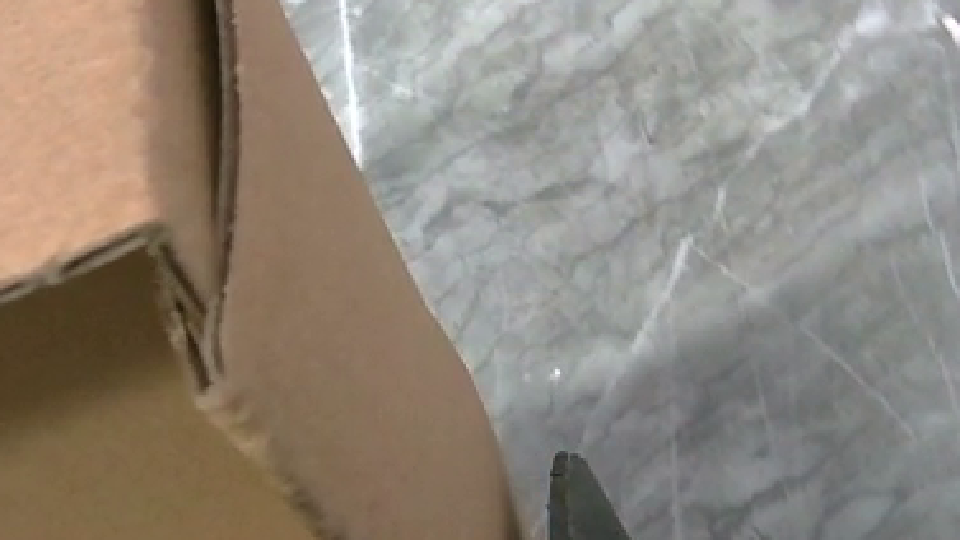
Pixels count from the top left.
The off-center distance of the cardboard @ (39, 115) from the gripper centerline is 29 millimeters to the left.
